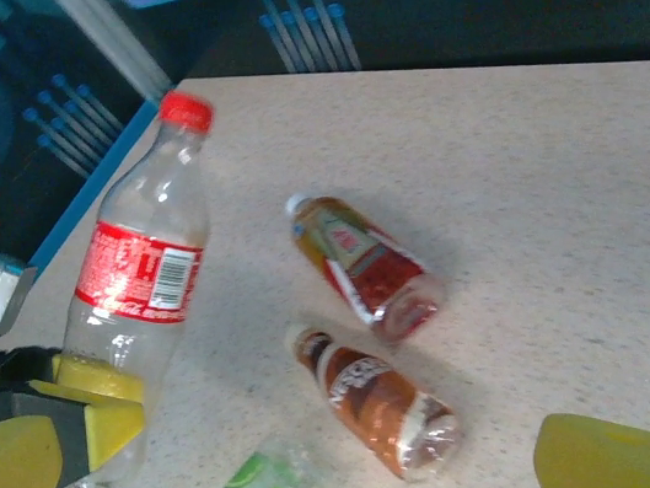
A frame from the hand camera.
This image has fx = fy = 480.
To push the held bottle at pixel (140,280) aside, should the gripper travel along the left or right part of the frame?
left
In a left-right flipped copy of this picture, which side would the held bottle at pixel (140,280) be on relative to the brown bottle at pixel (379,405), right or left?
right
